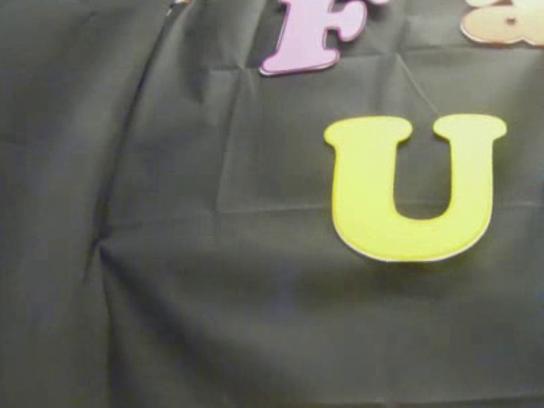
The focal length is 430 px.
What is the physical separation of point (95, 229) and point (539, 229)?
924mm

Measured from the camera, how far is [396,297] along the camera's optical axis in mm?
700

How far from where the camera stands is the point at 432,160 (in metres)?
0.762

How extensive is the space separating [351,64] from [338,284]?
20.68 inches

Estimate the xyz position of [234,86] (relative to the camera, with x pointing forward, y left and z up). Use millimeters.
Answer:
(951, 107, 305)

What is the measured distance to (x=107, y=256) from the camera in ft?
3.024

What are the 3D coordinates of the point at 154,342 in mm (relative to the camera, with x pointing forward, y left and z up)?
(842, 268, -299)

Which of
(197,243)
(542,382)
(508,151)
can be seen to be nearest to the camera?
(542,382)

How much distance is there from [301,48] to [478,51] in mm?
389

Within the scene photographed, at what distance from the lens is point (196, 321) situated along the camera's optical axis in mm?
822

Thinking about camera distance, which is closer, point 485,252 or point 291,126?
point 485,252

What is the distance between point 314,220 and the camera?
31.16 inches

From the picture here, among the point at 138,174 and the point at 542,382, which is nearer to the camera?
the point at 542,382

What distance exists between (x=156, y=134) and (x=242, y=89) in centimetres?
22.2

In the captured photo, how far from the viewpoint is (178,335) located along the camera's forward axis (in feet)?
2.722

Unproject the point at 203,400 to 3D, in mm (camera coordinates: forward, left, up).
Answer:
(786, 171, -428)

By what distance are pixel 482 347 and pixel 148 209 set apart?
2.478ft

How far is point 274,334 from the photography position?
2.498ft

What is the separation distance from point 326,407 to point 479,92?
757 millimetres

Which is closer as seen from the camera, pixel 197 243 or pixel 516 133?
pixel 516 133

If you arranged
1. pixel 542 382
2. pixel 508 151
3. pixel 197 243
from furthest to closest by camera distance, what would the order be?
pixel 197 243 → pixel 508 151 → pixel 542 382

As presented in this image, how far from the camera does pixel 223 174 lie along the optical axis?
887mm

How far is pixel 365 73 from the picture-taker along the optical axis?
85.3cm
